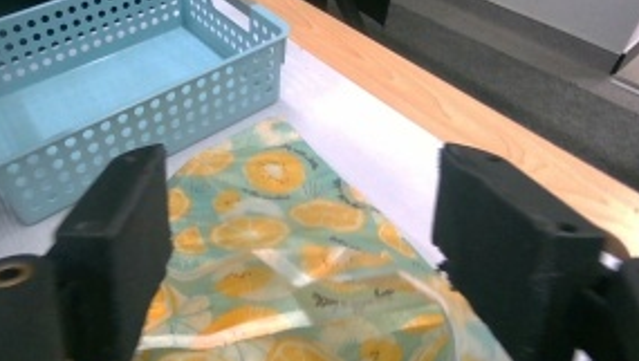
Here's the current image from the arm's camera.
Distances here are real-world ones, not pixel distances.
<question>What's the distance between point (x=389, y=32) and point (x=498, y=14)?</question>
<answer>Approximately 39cm.</answer>
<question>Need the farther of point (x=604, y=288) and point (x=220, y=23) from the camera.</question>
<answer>Point (x=220, y=23).</answer>
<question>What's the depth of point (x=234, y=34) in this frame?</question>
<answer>Approximately 51cm.</answer>
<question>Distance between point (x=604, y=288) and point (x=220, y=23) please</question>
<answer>Approximately 51cm.</answer>
